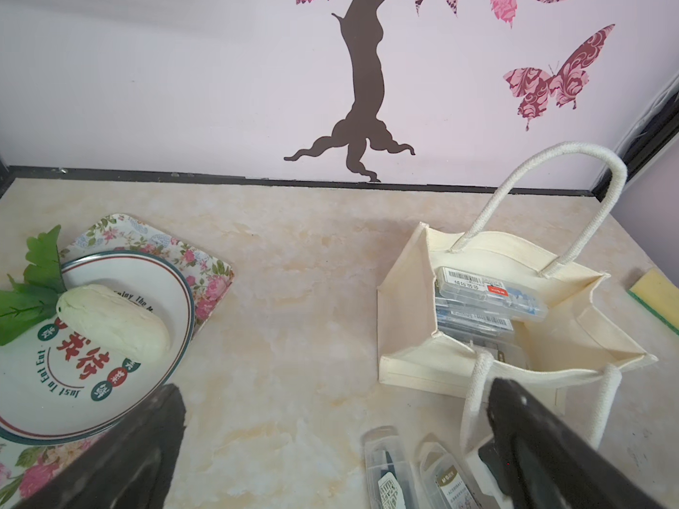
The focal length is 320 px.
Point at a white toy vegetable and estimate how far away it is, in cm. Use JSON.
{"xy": [121, 326], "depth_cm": 32.7}
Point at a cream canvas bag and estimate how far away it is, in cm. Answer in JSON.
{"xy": [577, 340], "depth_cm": 35.1}
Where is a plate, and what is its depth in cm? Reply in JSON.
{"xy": [54, 386], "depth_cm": 32.2}
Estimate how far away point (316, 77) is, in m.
0.504
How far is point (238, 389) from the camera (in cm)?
35.7
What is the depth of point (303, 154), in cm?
59.2
